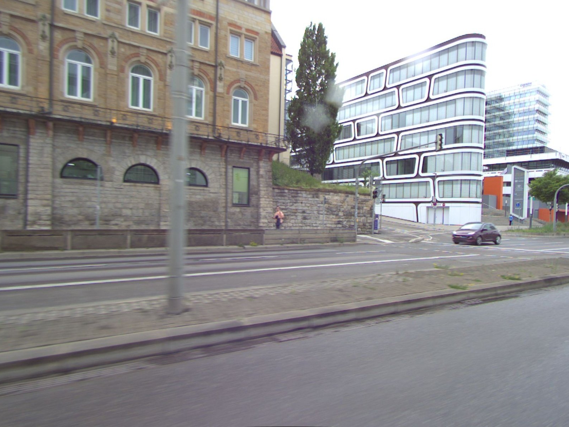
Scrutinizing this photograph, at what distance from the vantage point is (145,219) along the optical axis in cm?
1877

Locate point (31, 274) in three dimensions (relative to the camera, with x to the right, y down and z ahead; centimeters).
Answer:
(-631, 147, 883)

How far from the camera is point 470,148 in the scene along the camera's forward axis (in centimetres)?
4656

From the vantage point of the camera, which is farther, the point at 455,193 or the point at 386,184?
the point at 386,184

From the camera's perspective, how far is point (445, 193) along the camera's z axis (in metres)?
48.3

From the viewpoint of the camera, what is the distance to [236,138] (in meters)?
21.5

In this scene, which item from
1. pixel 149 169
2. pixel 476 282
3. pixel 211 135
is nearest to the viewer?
pixel 476 282

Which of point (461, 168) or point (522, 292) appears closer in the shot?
point (522, 292)

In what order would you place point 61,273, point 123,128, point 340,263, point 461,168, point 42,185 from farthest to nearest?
point 461,168
point 123,128
point 42,185
point 340,263
point 61,273

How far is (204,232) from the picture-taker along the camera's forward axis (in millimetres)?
16478

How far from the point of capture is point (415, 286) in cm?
667

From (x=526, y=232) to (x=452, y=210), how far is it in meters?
13.4

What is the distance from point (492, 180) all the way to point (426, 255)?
72.0 m

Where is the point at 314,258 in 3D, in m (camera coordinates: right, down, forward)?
(1.10, 1.59, 12.77)

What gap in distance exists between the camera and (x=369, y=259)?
1262 centimetres

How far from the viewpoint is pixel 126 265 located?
419 inches

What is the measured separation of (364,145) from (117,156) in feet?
158

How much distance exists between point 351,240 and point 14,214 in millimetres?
16880

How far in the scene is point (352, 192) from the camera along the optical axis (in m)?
26.4

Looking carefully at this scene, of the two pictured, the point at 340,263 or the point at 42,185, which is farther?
the point at 42,185

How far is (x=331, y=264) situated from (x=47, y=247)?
1078 centimetres

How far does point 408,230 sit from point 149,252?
80.8 ft

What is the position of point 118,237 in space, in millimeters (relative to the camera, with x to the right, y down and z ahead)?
(-6899, 962, 14683)
